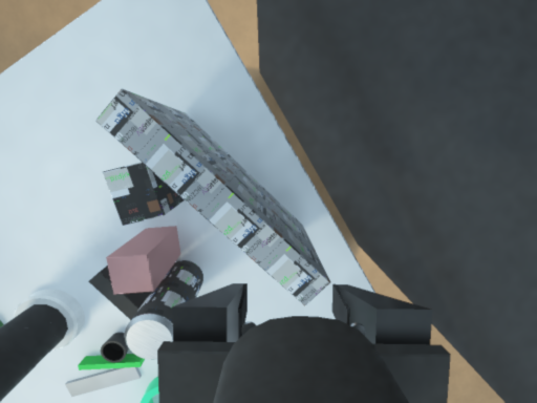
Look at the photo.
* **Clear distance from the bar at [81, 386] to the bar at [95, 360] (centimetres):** 0.8 cm
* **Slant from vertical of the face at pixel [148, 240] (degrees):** 0 deg
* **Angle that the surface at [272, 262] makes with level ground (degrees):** 0 deg
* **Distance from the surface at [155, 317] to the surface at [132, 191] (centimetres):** 12.5 cm
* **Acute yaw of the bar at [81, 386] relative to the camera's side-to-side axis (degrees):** 17 deg
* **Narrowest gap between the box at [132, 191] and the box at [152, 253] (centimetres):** 3.6 cm
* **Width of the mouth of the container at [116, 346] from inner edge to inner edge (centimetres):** 3.1 cm
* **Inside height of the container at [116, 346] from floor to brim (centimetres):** 1.8 cm
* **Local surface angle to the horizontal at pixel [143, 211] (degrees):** 0 deg
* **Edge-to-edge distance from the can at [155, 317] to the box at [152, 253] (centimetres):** 0.8 cm
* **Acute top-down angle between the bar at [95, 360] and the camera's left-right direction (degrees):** 2 deg
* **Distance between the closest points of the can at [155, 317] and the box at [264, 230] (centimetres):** 11.7 cm
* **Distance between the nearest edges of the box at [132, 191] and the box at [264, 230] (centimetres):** 1.5 cm
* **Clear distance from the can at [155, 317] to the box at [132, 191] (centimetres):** 8.8 cm
